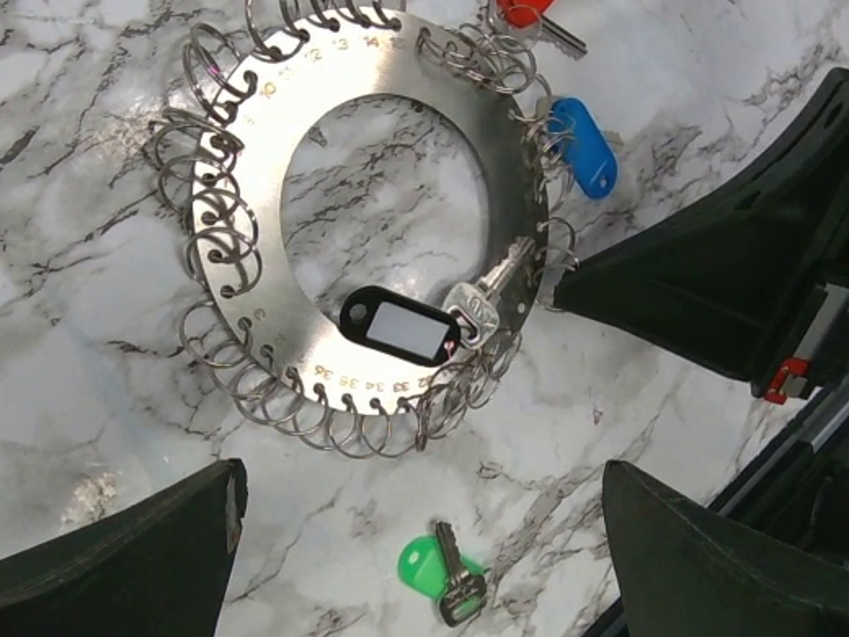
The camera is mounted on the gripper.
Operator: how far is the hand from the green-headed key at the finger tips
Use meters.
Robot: Roughly 0.138m.
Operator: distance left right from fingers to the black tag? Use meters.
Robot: Just about 0.010m left.
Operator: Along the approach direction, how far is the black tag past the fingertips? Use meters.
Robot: Close to 0.089m.
